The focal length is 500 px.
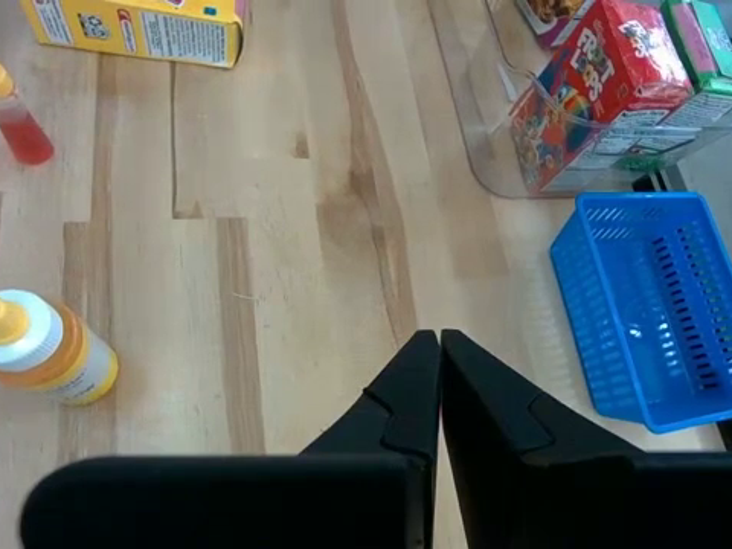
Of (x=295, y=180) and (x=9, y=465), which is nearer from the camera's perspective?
(x=9, y=465)

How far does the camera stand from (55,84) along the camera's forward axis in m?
0.324

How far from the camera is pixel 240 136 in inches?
13.41

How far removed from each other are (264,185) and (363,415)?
282 millimetres

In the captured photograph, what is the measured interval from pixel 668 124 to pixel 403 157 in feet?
0.587

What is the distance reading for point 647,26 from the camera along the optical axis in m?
0.279

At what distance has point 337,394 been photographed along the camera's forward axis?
293 millimetres

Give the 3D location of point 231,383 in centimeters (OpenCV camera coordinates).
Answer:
(-7.5, 6.1, 28.3)

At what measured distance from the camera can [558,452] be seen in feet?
0.185

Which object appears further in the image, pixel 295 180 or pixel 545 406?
pixel 295 180

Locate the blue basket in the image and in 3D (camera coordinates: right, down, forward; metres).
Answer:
[673, 305], at (0.232, 0.024, 0.357)

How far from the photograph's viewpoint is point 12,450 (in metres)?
0.250

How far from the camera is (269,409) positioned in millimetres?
282

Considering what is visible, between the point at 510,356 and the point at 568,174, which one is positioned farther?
the point at 568,174

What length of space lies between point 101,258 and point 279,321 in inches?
4.17

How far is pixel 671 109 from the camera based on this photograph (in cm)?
28.8

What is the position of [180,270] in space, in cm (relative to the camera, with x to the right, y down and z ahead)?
(-10.8, -0.2, 29.9)

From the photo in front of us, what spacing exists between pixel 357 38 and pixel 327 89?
0.061 meters
